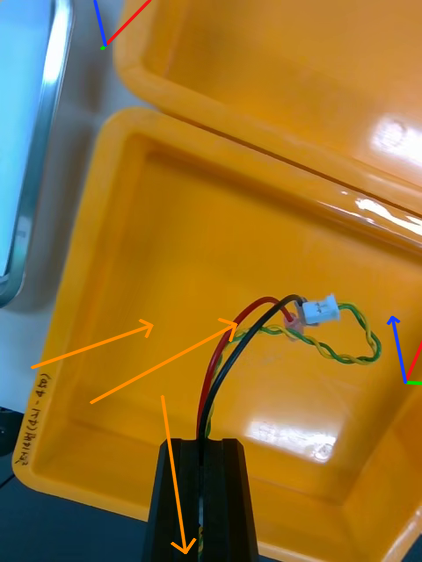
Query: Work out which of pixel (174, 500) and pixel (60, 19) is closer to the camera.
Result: pixel (174, 500)
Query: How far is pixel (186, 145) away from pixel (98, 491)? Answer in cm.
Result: 28.1
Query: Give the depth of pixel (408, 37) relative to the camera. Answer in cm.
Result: 24.2
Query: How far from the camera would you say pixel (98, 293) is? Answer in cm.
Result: 29.7
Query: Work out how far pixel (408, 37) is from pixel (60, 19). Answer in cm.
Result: 23.6
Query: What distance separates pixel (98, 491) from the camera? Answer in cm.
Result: 28.7
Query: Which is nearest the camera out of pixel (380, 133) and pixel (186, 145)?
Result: pixel (186, 145)
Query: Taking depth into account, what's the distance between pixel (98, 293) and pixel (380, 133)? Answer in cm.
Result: 25.8
